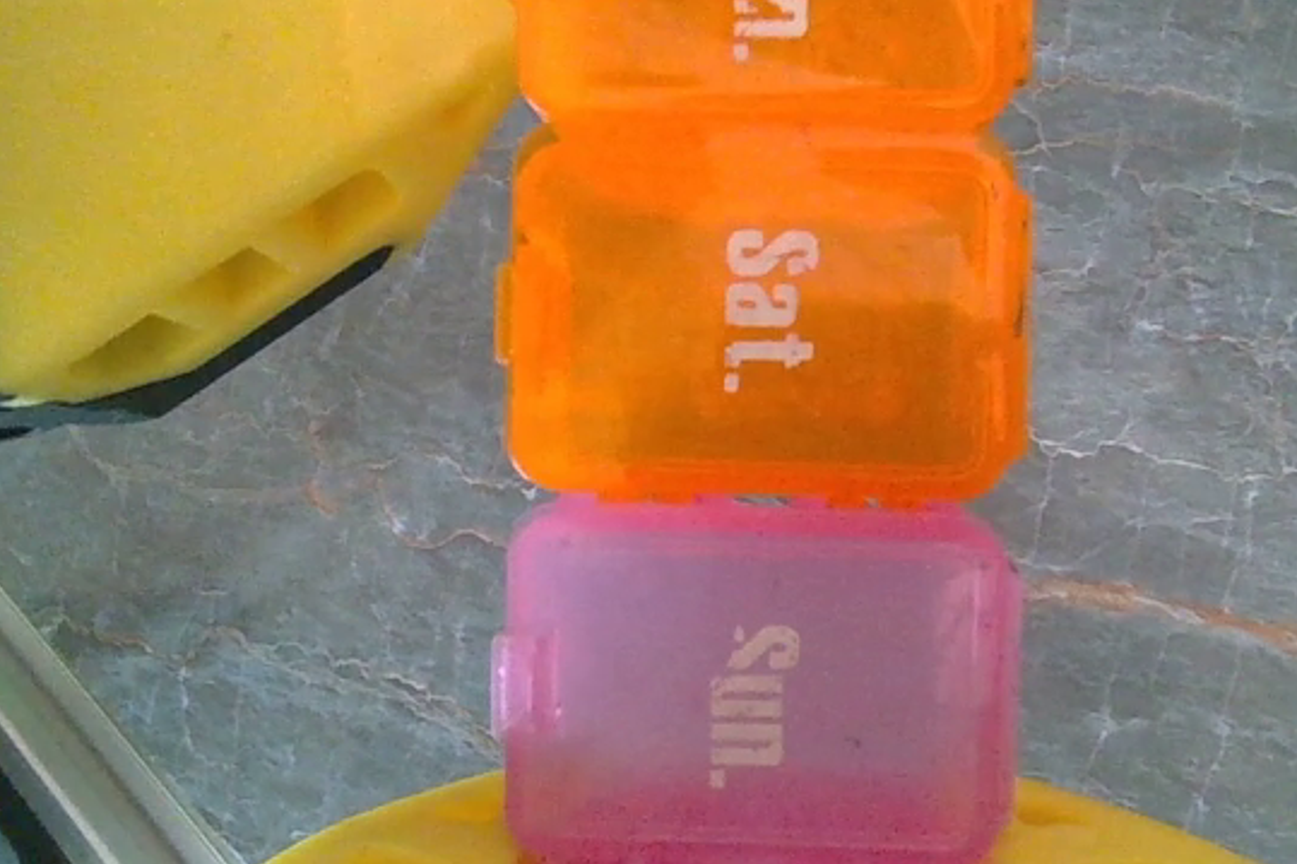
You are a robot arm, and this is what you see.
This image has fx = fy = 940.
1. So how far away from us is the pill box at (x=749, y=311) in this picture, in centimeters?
The camera is 7.1 cm from the pill box at (x=749, y=311).
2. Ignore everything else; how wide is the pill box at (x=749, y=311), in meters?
About 0.028 m across.
